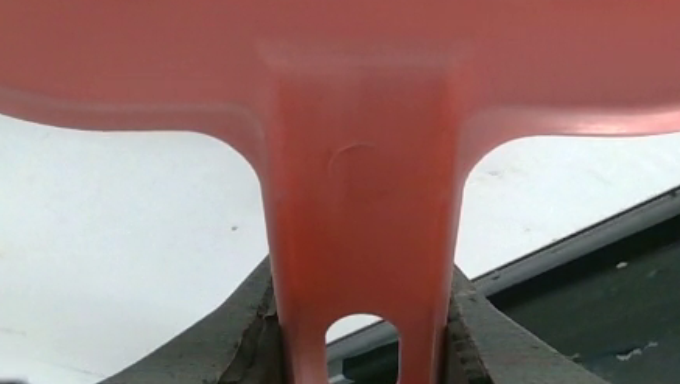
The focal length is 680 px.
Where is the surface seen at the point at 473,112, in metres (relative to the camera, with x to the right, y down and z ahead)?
(0.018, -0.011, 0.091)

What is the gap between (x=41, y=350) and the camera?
338 mm

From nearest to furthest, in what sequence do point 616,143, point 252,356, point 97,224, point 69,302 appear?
point 252,356 < point 616,143 < point 97,224 < point 69,302

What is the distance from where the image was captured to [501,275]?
246mm

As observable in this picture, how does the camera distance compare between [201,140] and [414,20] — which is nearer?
[414,20]

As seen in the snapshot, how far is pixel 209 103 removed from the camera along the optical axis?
3.56 inches

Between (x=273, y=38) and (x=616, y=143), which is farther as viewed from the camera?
(x=616, y=143)

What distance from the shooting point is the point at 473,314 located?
0.102m

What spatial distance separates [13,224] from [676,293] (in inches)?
9.46

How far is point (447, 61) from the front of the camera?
8.9cm

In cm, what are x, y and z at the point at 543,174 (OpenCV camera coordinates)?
(5.8, -0.5, 19.0)

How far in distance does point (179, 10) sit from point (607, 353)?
265 mm

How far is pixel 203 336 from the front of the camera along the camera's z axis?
3.75 inches

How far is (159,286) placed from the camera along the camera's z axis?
26.9cm

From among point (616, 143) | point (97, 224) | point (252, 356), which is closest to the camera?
point (252, 356)

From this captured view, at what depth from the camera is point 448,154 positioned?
0.091m

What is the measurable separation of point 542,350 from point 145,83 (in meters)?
0.064

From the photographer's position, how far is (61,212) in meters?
0.225

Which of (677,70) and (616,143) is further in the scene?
(616,143)

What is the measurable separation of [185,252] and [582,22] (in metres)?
0.177

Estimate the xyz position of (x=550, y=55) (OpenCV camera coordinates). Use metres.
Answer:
(0.030, -0.020, 0.095)

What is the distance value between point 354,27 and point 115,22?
34 mm

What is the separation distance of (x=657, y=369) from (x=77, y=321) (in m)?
0.266
